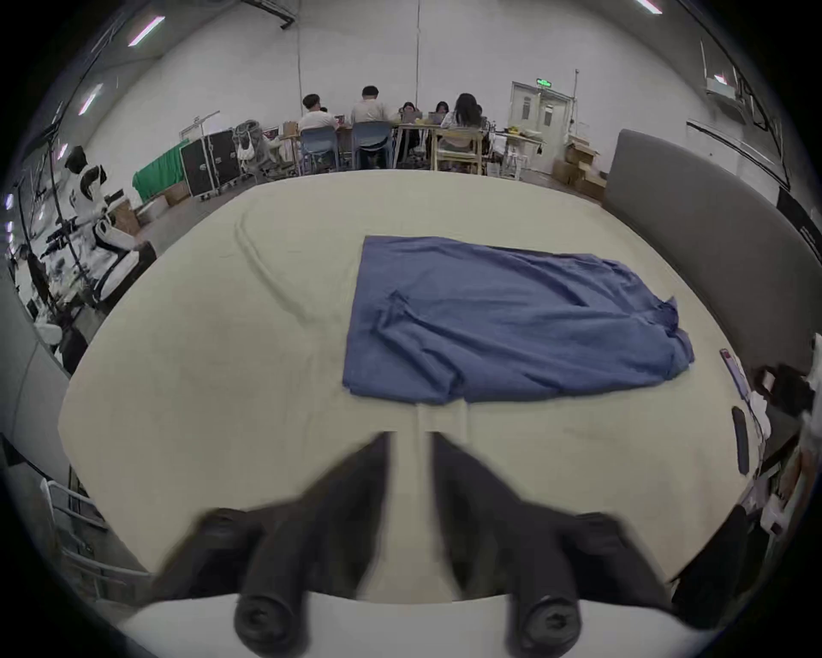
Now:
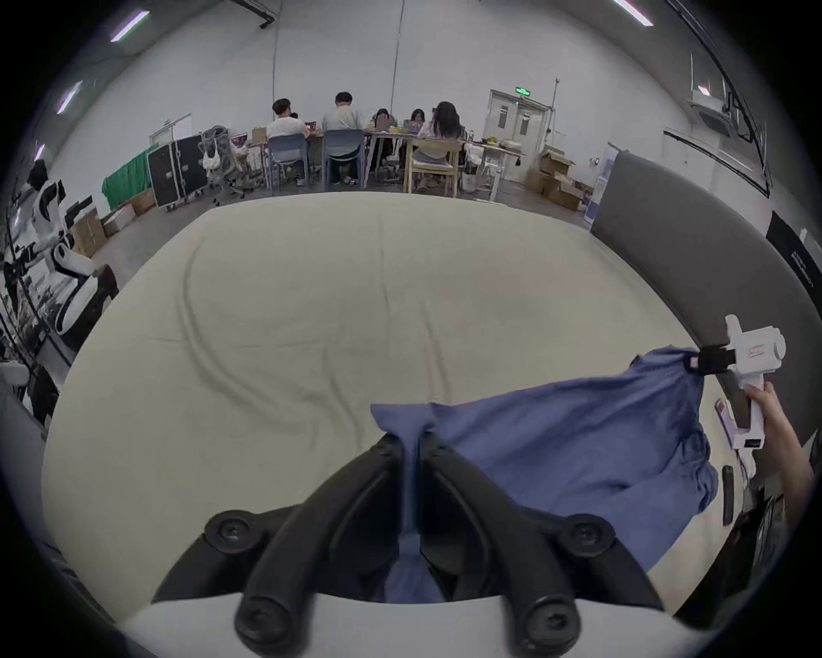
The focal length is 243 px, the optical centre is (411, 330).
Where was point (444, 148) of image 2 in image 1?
[467, 137]
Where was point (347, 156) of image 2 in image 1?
[376, 146]
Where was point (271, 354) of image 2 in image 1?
[321, 255]
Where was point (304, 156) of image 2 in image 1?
[334, 147]
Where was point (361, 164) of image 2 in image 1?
[389, 154]
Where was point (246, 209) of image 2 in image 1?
[289, 184]
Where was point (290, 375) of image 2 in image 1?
[335, 264]
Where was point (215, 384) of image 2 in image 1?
[274, 273]
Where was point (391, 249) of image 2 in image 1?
[415, 202]
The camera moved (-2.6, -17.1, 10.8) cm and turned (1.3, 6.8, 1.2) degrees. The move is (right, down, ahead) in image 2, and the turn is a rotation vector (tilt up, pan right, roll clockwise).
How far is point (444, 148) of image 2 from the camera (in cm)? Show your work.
In image 1: (467, 137)
Lens distortion: too large to triangulate
Depth by eye ~ 206.4 cm
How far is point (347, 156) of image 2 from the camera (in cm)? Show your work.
In image 1: (376, 146)
Lens distortion: too large to triangulate
Depth by eye ~ 221.9 cm
